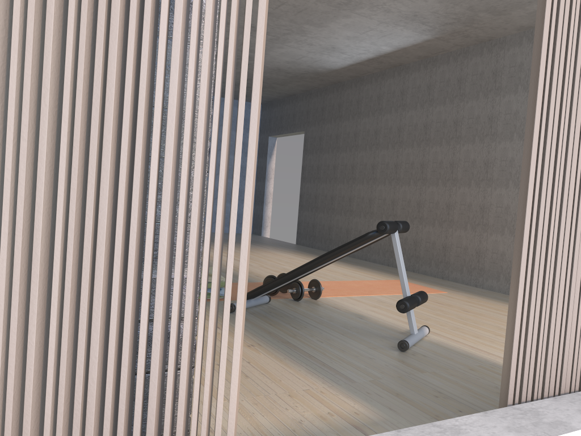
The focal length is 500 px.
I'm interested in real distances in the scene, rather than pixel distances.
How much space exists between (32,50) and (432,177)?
588 cm

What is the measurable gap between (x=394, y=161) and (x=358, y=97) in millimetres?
1379

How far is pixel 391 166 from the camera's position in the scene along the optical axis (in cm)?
699

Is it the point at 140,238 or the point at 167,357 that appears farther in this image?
the point at 167,357

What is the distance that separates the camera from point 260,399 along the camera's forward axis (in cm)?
209

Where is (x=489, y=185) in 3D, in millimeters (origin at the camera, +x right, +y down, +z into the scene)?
(2199, -353, 5547)

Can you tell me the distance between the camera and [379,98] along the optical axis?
23.9 ft

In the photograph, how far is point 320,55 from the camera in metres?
6.75

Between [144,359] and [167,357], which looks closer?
[144,359]

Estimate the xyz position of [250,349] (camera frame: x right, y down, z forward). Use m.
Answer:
(-0.22, 0.72, 2.74)

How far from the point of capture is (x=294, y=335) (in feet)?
10.2

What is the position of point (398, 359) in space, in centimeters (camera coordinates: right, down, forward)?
(59, 78, 277)

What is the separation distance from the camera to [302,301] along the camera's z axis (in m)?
4.15

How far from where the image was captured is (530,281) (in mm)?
1606

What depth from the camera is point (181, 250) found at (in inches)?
40.2

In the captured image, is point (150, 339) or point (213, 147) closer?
point (213, 147)

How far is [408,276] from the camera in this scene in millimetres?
6079

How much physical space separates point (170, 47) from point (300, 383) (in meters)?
1.56

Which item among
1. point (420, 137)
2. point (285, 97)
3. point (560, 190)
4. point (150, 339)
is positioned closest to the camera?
point (150, 339)

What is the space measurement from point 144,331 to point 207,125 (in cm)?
44

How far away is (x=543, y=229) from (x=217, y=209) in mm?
1104

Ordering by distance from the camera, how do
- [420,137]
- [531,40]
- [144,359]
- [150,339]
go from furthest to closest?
[420,137], [531,40], [150,339], [144,359]

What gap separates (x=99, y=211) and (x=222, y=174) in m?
0.26
